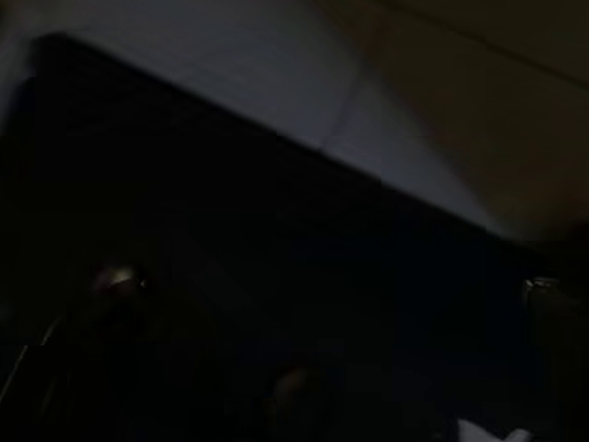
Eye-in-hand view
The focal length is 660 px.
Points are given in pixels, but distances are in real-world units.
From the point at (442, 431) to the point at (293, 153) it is 12.5 inches.
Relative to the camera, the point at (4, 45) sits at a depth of 30.1 inches.
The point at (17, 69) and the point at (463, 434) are 24.6 inches apart.
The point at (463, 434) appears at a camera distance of 25.7 inches.
